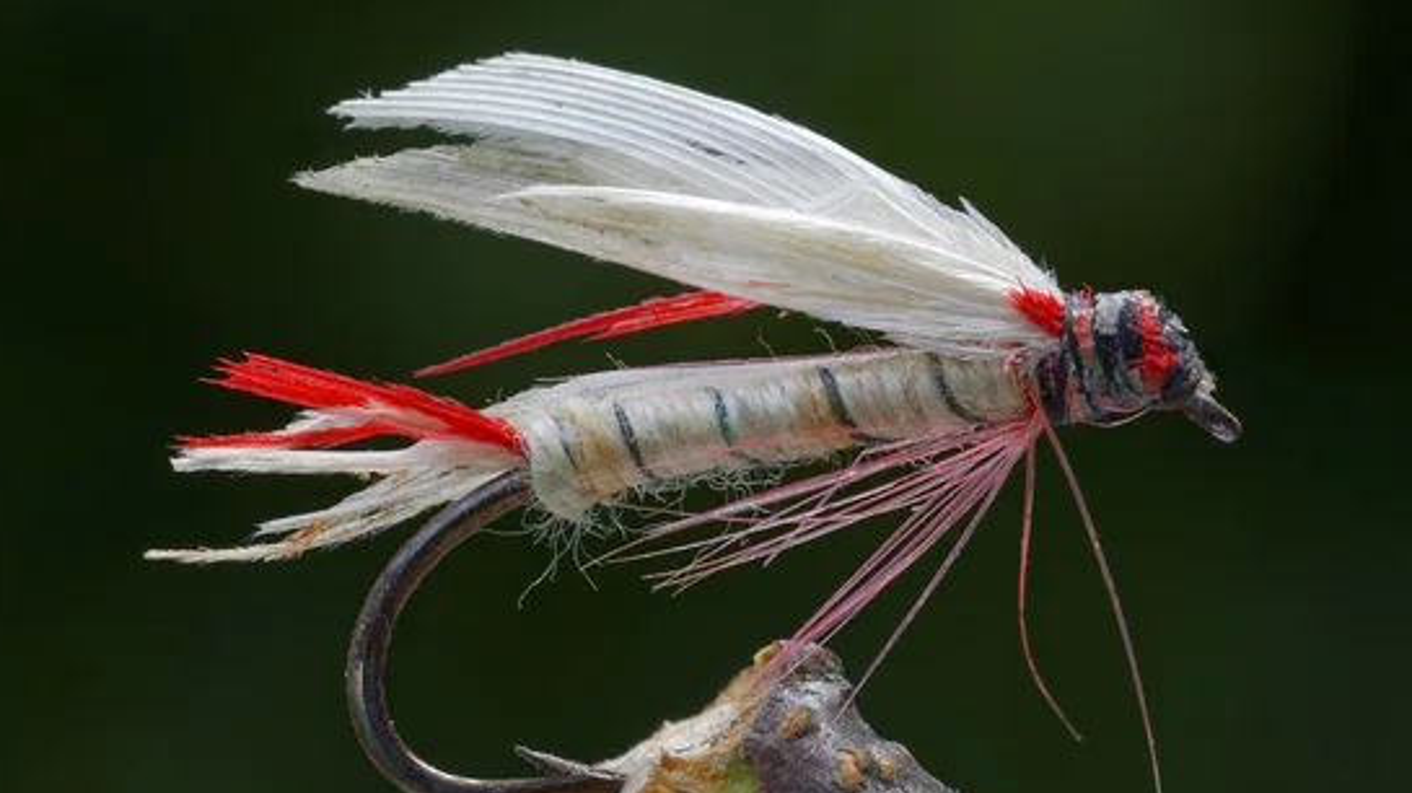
I'd like the distance from the camera to the white feather wing at (698, 200). I need it in cm. A rough figure will do. -> 8 cm
I'd like the distance from the camera to the red tail fiber at (607, 325). I need it in cm. A rough figure will do. -> 8 cm
I'd like the distance from the camera to point (501, 125). I need it in cm. A rough figure will do. -> 8 cm
I'd like the distance from the camera to point (801, 677). I need it in cm. A rough figure will do. -> 8 cm
I'd like the distance from the camera to point (750, 535). I need it in cm. A rough figure will do. -> 8 cm
